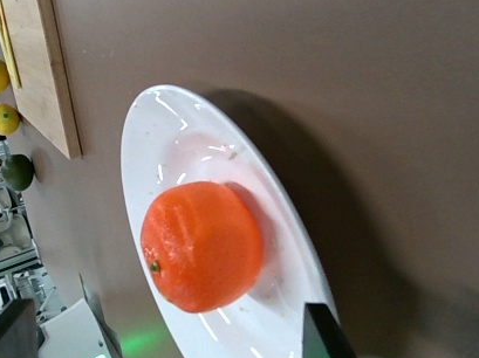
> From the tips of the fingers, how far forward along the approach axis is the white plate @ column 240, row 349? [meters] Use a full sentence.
Ignoring sideways offset, the white plate @ column 240, row 349 is ahead of the fingertips along the approach axis by 0.117 meters.
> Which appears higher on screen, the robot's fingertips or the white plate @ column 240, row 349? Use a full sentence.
The robot's fingertips are higher in the photo.
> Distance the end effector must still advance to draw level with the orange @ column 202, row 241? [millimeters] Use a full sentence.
The forward offset of the orange @ column 202, row 241 from the gripper's fingertips along the gripper's pointing direction is 63 millimeters.
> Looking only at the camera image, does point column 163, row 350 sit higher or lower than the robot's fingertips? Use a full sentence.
Point column 163, row 350 is lower in the camera image.
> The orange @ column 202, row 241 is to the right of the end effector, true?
Yep
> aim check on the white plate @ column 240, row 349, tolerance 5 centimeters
Nope
